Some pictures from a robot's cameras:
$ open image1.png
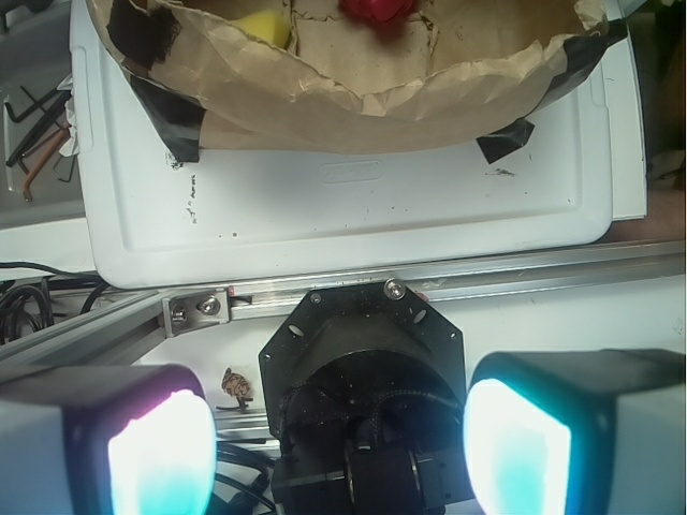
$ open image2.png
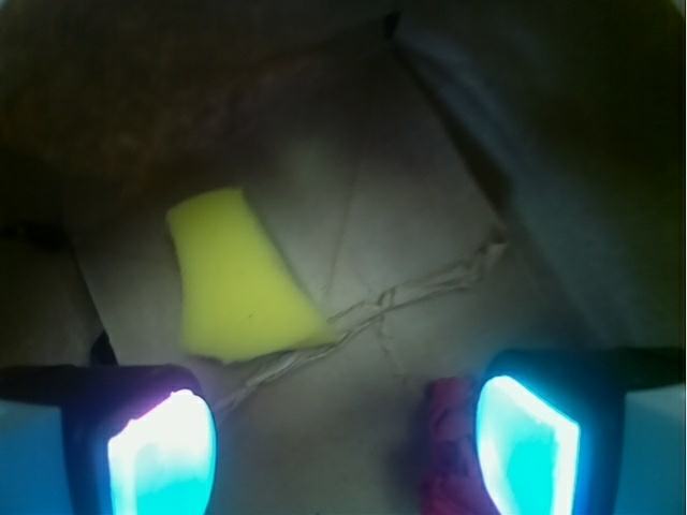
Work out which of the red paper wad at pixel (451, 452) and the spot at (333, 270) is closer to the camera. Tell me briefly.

Looks like the red paper wad at pixel (451, 452).

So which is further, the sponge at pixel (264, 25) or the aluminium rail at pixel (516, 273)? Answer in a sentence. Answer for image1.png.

The aluminium rail lies farther out.

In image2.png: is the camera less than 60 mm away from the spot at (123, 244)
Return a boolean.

false

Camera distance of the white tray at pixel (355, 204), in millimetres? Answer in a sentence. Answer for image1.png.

It's about 265 mm away.

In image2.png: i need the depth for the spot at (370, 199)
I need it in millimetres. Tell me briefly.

Estimated at 129 mm.

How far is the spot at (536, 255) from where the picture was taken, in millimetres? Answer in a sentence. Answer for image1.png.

The camera is 270 mm from the spot at (536, 255).

